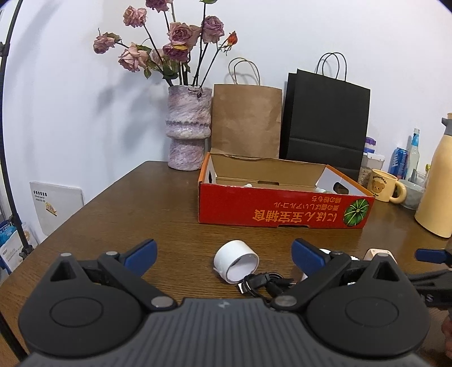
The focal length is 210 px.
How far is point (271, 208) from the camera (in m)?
0.328
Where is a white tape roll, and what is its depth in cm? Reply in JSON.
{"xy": [231, 260], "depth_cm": 20.6}
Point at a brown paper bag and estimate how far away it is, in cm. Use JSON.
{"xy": [245, 112], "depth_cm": 58.3}
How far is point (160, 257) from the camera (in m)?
0.252
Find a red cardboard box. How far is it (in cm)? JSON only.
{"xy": [283, 196], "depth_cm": 32.0}
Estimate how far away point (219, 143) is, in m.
0.626
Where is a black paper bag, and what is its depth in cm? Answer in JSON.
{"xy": [330, 108], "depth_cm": 51.7}
